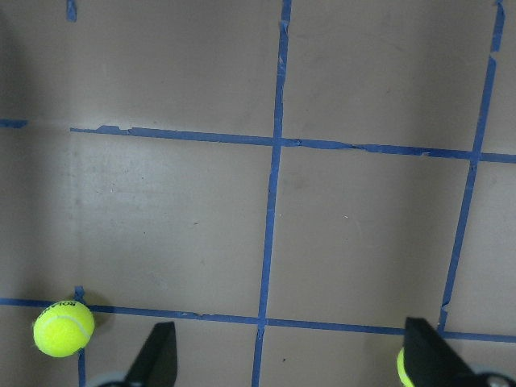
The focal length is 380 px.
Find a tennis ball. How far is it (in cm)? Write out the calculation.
Pixel: (65, 326)
Endpoints: (50, 305), (76, 350)
Size in pixels = √((76 - 50)² + (350 - 305)²) = 52 px
Physical size ≈ 6.3 cm
Depth = focal length · physical size / size in pixels = 380 · 6.3 / 52 = 46.0 cm
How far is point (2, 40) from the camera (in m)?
0.43
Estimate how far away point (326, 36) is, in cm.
42.2
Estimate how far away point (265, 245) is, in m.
0.48
